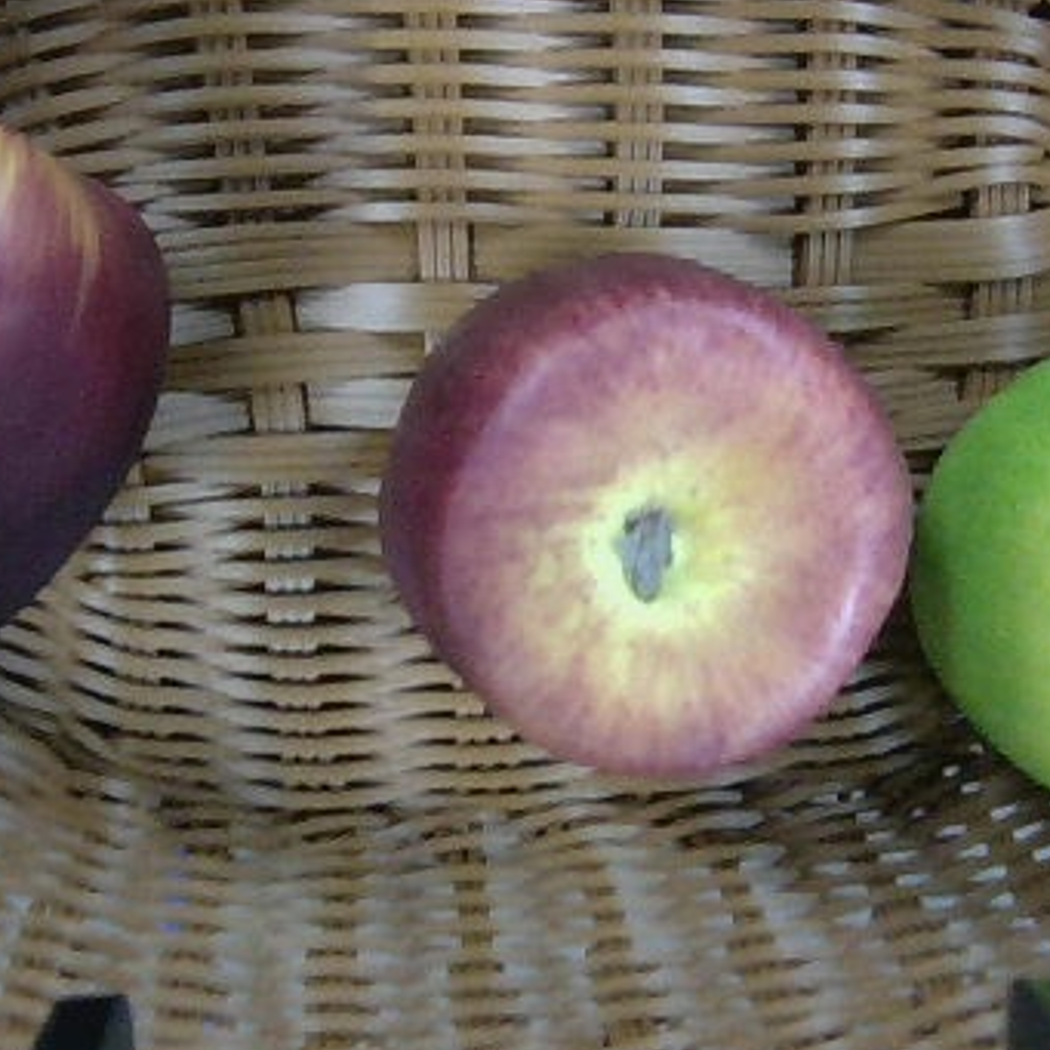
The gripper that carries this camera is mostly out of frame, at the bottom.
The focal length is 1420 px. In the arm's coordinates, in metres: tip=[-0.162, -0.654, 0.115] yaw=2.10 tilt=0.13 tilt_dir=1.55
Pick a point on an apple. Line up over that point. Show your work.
Apple: pixel (651, 503)
Where the gripper would land: (459, 733)
Error right in the image ≈ 0.019 m
Error up in the image ≈ 0.054 m
Image right, in the arm's axes = (cos(yaw), sin(yaw)) = (cos(2.10), sin(2.10)) = (-0.505, 0.863)
Image up, in the arm's axes = (-sin(yaw), cos(yaw)) = (-0.863, -0.505)
Move = error right × image right + error up × image up = 0.019 × (-0.505, 0.863) + 0.054 × (-0.863, -0.505) = (-0.056, -0.011) m
Target = tip + move = (-0.162, -0.654) + (-0.056, -0.011) = (-0.218, -0.665) m
Length of the move = √((-0.056)² + (-0.011)²) = 0.057 m
Lined up to begin with (within 0.02 m)? 0.057 ≥ 0.02, so no
